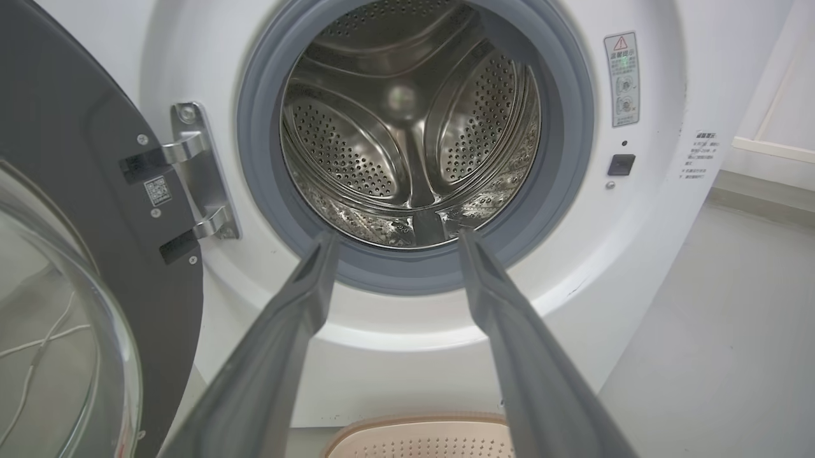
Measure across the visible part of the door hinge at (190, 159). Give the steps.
Physical size ≈ 12.4 cm
Edges: (174, 104), (213, 235)
Size in the image = √((213 - 174)² + (235 - 104)²) = 137 px
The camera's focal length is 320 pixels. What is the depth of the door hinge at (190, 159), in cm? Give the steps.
Depth = focal length × physical size / size in the image = 320 × 12.4 / 137 = 29.0 cm
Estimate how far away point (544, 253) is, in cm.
37.8
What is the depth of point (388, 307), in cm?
41.2
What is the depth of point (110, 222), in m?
0.222
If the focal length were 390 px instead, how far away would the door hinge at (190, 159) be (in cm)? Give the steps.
Depth = focal length × physical size / size in the image = 390 × 12.4 / 137 = 35.3 cm
